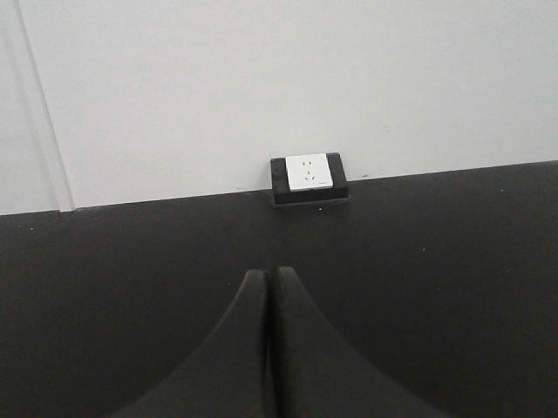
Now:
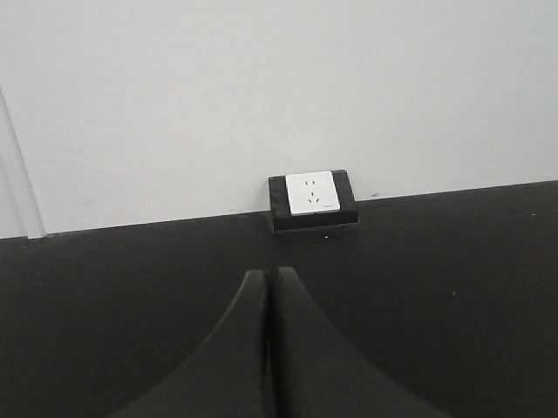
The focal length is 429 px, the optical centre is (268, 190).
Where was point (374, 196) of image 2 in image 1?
[364, 176]
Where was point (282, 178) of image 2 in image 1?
[283, 159]
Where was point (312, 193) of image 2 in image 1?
[308, 172]
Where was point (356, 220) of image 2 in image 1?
[347, 196]
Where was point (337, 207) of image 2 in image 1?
[331, 184]
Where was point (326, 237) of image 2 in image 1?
[320, 209]
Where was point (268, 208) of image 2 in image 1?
[269, 186]
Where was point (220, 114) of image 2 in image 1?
[228, 103]
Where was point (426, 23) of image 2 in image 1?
[409, 23]
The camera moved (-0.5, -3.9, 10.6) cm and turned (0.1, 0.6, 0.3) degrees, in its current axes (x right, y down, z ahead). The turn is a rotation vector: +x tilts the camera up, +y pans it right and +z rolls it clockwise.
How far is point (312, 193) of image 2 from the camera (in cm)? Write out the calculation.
Same point in image 1: (308, 172)
Lens distortion: small
Corrected for the turn = (308, 172) rotated by (-0.1, -0.6, -0.3) degrees = (303, 173)
Disparity in y = 173 - 193 = -20 px
Pixels from centre = 173 - 190 = -17 px
Depth = (focal length * move down - pixels from centre * move ahead) / disparity = (429 * (-3.9) - (-17) * 10.6) / (-20) = (-1673.1 - (-180.2)) / (-20) = -1492.9 / (-20) = 74.6 cm
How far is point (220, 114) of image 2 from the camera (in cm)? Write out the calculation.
Same point in image 1: (228, 103)
Lens distortion: small
Corrected for the turn = (228, 103) rotated by (-0.1, -0.6, -0.3) degrees = (223, 104)
Disparity in y = 104 - 114 = -10 px
Pixels from centre = 104 - 190 = -86 px
Depth = (focal length * move down - pixels from centre * move ahead) / disparity = (429 * (-3.9) - (-86) * 10.6) / (-10) = (-1673.1 - (-911.6)) / (-10) = -761.5 / (-10) = 76.2 cm
